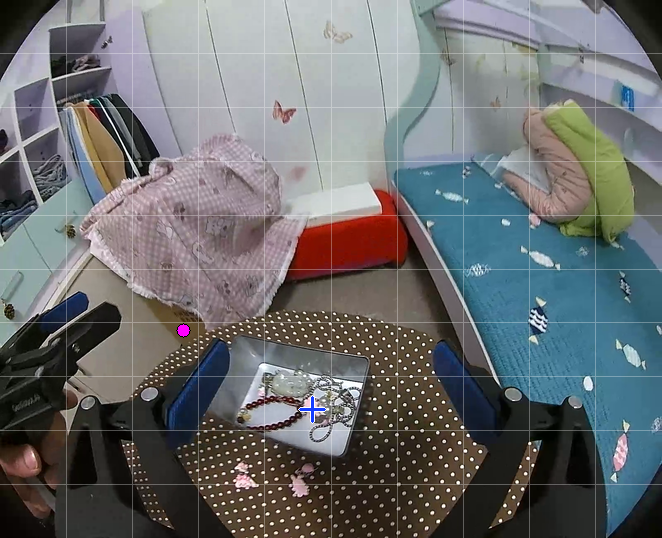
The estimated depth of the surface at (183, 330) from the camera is 41.1 inches.
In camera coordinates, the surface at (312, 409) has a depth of 9.6 inches.
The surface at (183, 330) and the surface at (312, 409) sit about 41.8 inches from each other.
